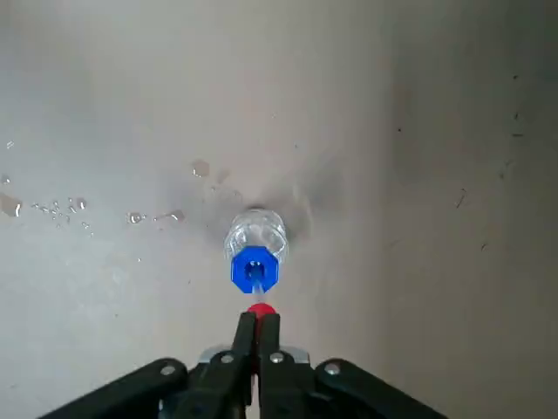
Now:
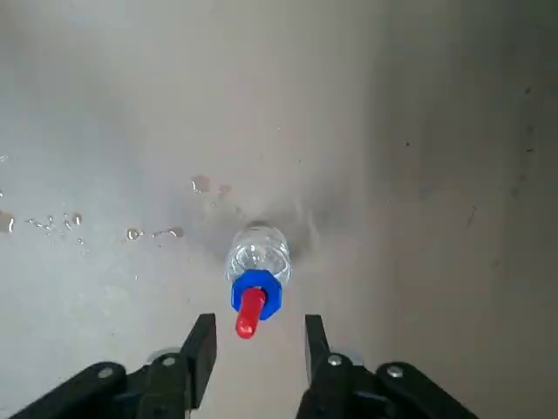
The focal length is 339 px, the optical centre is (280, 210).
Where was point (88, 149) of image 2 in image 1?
[91, 135]
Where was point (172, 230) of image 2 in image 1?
[173, 214]
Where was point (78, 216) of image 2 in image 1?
[82, 201]
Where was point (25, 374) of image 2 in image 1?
[33, 354]
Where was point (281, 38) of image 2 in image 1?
[277, 27]
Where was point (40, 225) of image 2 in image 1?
[46, 210]
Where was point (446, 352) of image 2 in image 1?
[437, 330]
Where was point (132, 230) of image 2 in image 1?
[134, 214]
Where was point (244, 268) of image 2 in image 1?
[243, 245]
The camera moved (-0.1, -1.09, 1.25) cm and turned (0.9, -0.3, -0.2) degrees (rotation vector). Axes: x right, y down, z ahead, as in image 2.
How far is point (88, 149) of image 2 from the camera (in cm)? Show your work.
In image 1: (91, 135)
Lens distortion: small
With the camera's turn undone = (91, 135) rotated by (-0.9, 0.3, 0.2) degrees = (94, 140)
Parallax in y = 140 − 149 = -9 px, too small to triangulate
Estimated depth ≈ 31.4 cm
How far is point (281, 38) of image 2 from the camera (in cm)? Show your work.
In image 1: (277, 27)
Lens distortion: small
With the camera's turn undone = (277, 27) rotated by (-0.9, 0.3, 0.2) degrees = (279, 34)
Parallax in y = 34 − 38 = -4 px, too small to triangulate
Estimated depth ≈ 30.0 cm
